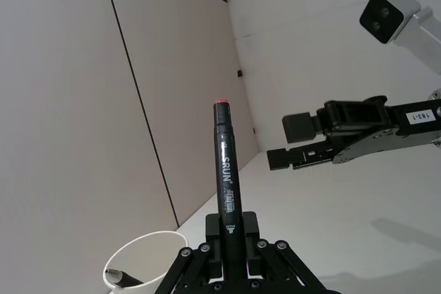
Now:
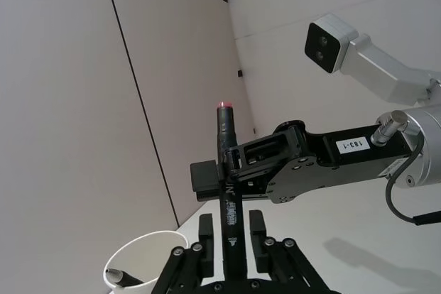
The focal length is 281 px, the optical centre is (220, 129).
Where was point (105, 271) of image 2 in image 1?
[105, 272]
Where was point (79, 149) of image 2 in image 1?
[78, 150]
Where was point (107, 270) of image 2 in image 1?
[107, 271]
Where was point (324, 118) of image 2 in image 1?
hidden
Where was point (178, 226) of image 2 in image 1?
[178, 226]
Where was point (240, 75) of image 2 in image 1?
[240, 75]
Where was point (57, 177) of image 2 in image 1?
[57, 177]
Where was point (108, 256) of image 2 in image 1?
[107, 256]
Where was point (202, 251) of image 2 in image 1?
moved
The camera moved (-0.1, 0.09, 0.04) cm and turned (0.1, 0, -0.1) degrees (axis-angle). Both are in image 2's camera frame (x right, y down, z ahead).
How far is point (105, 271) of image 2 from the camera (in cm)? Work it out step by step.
In image 1: (105, 272)
Lens distortion: small
Corrected for the turn = (105, 272) rotated by (-0.1, 0, 0.1) degrees = (105, 272)
Parallax in y = 272 − 271 = 1 px, too small to triangulate
Depth ≈ 24.7 cm
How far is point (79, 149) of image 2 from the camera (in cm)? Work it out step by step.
In image 1: (78, 150)
Lens distortion: small
Corrected for the turn = (78, 150) rotated by (-0.1, 0, 0.1) degrees = (78, 150)
Parallax in x = 78 − 79 = -1 px, too small to triangulate
Depth ≈ 38.9 cm
